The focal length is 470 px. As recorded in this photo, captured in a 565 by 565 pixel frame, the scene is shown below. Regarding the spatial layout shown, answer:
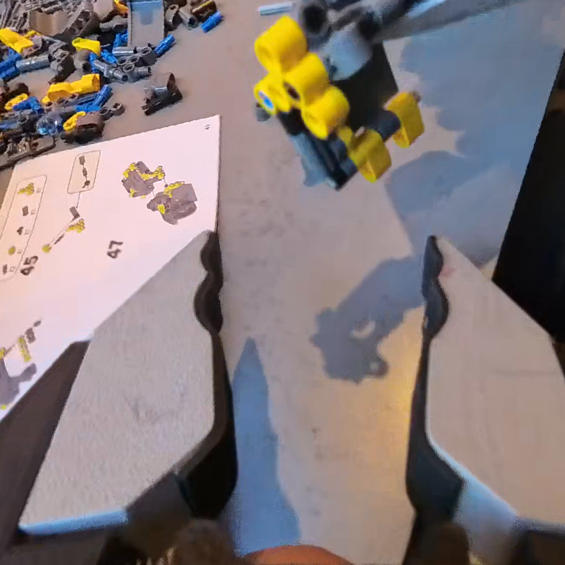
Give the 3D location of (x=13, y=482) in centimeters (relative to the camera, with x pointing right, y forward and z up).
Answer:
(-3.7, 7.0, -2.8)

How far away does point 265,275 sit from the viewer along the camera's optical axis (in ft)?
0.677

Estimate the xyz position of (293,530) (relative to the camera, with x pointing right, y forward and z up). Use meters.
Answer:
(0.005, 0.155, -0.082)

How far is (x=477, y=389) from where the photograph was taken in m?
0.078

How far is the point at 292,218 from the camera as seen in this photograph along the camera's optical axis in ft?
0.713

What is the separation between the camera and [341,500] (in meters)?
0.155

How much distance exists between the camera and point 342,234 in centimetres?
20.5

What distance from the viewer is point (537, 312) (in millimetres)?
334

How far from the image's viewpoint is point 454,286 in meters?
0.103

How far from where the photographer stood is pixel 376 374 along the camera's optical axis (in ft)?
0.563

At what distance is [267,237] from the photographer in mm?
216

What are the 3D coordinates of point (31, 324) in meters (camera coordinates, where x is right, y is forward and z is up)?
(-0.107, 0.214, -0.018)
